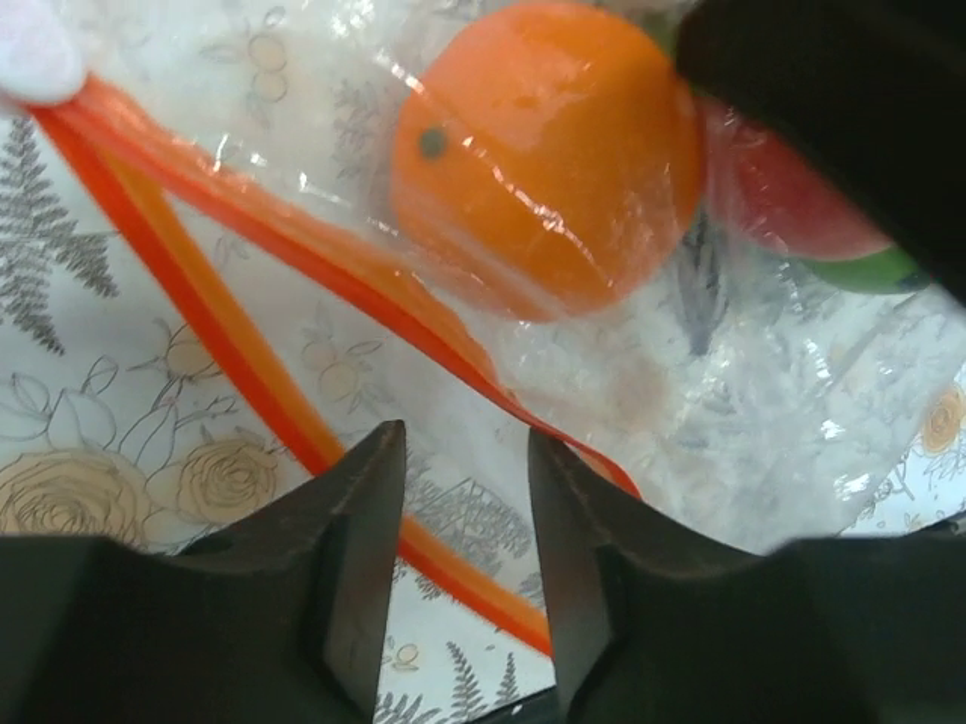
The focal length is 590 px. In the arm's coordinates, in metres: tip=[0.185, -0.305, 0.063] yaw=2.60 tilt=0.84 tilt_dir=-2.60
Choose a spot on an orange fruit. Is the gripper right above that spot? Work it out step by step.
Orange fruit: at (548, 169)
Spot straight below the gripper: (402, 403)
Offset right in the picture ≈ 0.012 m
Offset up in the picture ≈ 0.064 m
Picture right, in the arm's axes = (cos(yaw), sin(yaw)) = (cos(2.60), sin(2.60)) = (-0.857, 0.516)
Picture up, in the arm's axes = (-sin(yaw), cos(yaw)) = (-0.516, -0.857)
Move = offset right × picture right + offset up × picture up = 0.012 × (-0.857, 0.516) + 0.064 × (-0.516, -0.857) = (-0.043, -0.049) m
New position = tip + move = (0.185, -0.305) + (-0.043, -0.049) = (0.142, -0.354) m
Length of the move = √((-0.043)² + (-0.049)²) = 0.065 m
Lined up (within 0.02 m)? 0.065 ≥ 0.02, so no
